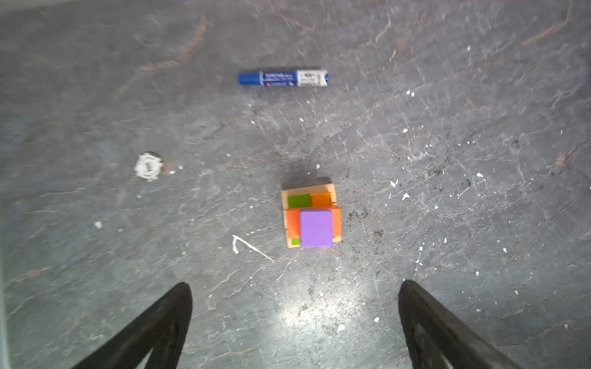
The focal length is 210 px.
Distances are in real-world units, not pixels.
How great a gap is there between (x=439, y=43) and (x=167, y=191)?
17.92 inches

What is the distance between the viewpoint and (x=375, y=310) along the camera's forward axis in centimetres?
31.2

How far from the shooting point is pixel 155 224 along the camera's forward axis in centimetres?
31.7

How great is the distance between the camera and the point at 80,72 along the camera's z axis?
32.0 cm

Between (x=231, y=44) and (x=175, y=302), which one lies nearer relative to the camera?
(x=175, y=302)

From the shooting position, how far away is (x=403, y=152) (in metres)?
0.312

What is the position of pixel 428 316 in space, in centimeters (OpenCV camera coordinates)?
(4.6, 4.3, 7.6)

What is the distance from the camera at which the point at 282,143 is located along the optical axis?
31.4 cm

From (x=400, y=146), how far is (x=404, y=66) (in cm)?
11.2

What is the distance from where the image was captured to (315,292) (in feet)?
1.028

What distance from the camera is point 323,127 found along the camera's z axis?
0.314 m

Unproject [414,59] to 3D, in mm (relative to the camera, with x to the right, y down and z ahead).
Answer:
(179, -175, 313)

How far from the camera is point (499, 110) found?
31.1 centimetres

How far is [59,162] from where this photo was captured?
320 millimetres

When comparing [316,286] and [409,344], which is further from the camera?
[316,286]

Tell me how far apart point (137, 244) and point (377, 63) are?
43.4 cm

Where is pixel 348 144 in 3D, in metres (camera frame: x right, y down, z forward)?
(0.077, -0.055, 0.313)

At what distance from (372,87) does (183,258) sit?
363mm

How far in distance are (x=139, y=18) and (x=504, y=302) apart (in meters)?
0.665

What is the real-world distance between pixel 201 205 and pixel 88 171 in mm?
178

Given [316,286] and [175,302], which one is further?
[316,286]
